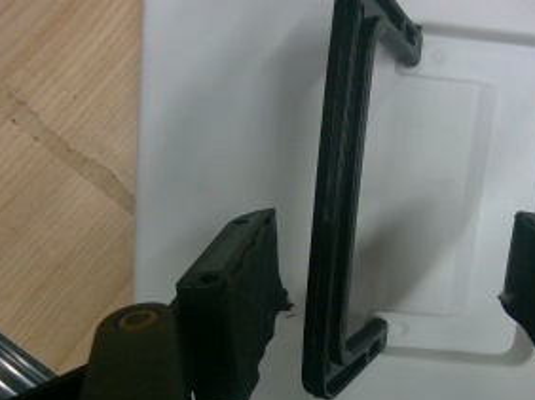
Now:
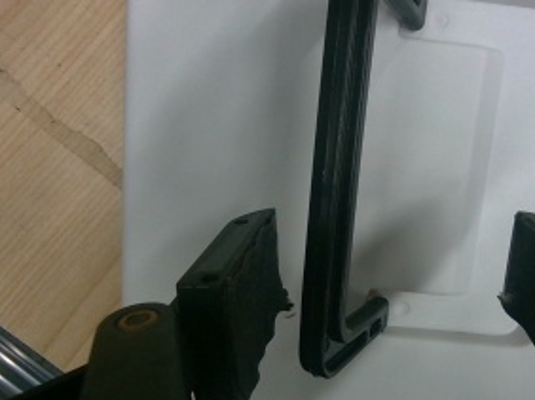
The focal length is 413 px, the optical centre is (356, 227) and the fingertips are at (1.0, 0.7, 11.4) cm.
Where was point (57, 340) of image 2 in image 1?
[70, 357]
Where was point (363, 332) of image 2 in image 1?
[362, 354]
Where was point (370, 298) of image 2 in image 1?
[370, 320]
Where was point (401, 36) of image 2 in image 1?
[397, 73]
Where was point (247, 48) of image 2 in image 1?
[254, 78]
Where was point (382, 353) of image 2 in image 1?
[382, 373]
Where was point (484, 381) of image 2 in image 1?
[482, 399]
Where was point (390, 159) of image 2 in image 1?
[391, 168]
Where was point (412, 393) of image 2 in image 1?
out of view
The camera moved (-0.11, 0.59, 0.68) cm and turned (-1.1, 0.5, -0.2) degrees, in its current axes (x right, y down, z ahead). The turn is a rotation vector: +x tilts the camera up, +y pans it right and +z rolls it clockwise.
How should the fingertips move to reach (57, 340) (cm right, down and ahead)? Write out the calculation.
In image 1: (70, 357)
Lens distortion: small
Without the rotation = (70, 357) rotated by (1.1, -0.5, 0.2) degrees = (66, 348)
Disparity in x = 66 − 57 = 9 px, too small to triangulate
Estimated depth ≈ 16.9 cm
Right of the camera ≈ -12.4 cm
Down from the camera ≈ 4.7 cm
From the fingertips = (right, down, depth) − fingertips = (-12.4, 4.7, 16.9) − (1.0, 0.7, 11.4) = (-13.4, 4.0, 5.5) cm
Would closing now pinch that exact spot? no
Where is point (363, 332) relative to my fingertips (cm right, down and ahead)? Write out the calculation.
In image 1: (362, 354)
Lens distortion: small
Without the rotation = (362, 354) rotated by (1.1, -0.5, 0.2) degrees = (358, 345)
Disparity in y = 345 − 332 = 13 px
Pixels from centre = 345 − 227 = 118 px
Depth = (focal length × move down − pixels from centre × move ahead) ÷ disparity = (413 × 0.59 − 118 × 0.68) ÷ 13 = (243.67 − 80.24) ÷ 13 = 163.43 ÷ 13 = 12.6 cm
Right of the camera = (x − centre x) × depth ÷ focal length = (363 − 356) × 12.6 ÷ 413 = 0.2 cm
Down from the camera = (y − centre y) × depth ÷ focal length = (332 − 227) × 12.6 ÷ 413 = 3.2 cm
From the fingertips = (right, down, depth) − fingertips = (0.2, 3.2, 12.6) − (1.0, 0.7, 11.4) = (-0.8, 2.5, 1.2) cm
Would closing now pinch that exact spot? no
